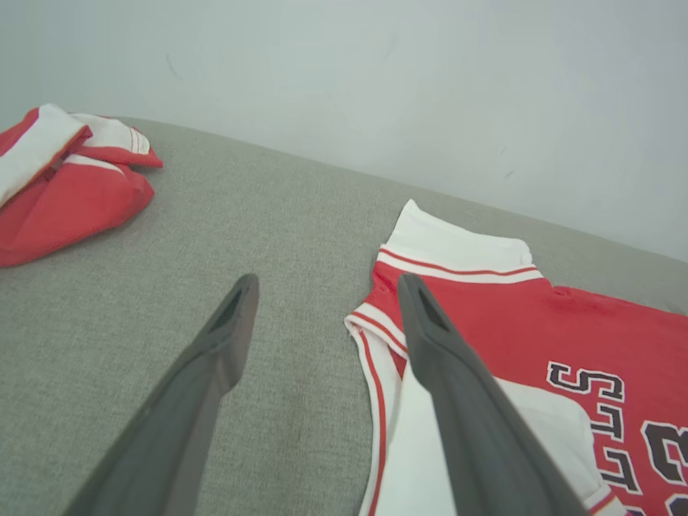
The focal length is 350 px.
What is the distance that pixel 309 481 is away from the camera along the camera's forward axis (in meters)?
0.17

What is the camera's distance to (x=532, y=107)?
0.52 m

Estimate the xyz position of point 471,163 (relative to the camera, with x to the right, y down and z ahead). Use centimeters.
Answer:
(21.0, -15.6, 58.2)

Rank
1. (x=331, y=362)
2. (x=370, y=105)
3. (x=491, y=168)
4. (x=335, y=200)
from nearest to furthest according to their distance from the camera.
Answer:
(x=331, y=362)
(x=335, y=200)
(x=370, y=105)
(x=491, y=168)

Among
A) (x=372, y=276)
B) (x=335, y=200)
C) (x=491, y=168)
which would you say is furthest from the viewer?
(x=491, y=168)

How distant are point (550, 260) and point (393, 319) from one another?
9.31 inches

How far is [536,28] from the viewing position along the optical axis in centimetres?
45.7

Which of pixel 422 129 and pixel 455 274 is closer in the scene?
pixel 455 274

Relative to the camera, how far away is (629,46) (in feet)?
1.54

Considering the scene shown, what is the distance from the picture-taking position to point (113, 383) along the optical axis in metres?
0.17

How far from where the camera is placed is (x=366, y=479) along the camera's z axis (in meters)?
0.18

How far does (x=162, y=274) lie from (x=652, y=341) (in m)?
0.41

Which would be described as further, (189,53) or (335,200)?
(189,53)

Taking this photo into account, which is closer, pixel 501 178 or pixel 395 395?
pixel 395 395

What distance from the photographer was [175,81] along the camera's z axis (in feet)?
1.65

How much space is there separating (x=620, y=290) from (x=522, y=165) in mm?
281

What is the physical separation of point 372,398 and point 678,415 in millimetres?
239

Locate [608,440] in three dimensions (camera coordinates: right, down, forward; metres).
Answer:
(0.169, 0.117, 0.228)

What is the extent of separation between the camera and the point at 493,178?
0.60 m

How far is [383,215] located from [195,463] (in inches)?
12.01

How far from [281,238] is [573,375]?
239 millimetres

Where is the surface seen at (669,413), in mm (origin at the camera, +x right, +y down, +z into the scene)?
(238, 114, 259)

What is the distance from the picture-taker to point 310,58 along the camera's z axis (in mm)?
483
